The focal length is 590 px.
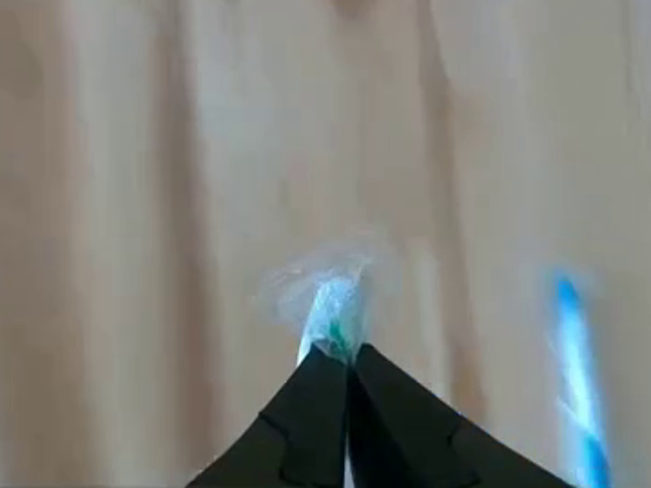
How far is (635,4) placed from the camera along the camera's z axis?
255 millimetres

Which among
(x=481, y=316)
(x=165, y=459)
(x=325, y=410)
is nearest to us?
(x=325, y=410)

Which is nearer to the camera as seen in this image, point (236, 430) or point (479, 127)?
point (236, 430)

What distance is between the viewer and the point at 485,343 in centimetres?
23.2

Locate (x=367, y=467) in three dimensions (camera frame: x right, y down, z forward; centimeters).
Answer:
(0.6, 3.2, 8.3)

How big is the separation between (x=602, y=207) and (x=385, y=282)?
95 millimetres

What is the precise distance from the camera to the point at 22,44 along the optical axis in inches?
8.40

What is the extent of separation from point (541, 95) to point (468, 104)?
1.22 inches

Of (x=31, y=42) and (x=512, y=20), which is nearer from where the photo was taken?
(x=31, y=42)

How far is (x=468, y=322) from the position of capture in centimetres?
23.2

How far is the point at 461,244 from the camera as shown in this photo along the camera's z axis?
0.234 metres

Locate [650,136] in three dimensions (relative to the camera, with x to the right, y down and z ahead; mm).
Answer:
(133, -44, 251)

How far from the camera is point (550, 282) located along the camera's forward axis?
0.783ft

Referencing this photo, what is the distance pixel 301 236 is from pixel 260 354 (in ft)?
0.155

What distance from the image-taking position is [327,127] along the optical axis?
0.229 meters

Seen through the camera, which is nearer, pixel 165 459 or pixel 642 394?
pixel 165 459

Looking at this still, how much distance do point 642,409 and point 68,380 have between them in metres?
0.225

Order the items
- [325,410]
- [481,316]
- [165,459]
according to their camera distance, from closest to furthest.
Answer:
1. [325,410]
2. [165,459]
3. [481,316]

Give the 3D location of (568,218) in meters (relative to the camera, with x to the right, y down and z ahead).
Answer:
(0.097, -0.010, 0.242)

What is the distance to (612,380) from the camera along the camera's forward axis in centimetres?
23.9

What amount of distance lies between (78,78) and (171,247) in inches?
2.81

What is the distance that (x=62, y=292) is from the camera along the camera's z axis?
0.682 ft

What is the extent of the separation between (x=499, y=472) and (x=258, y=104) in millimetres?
186
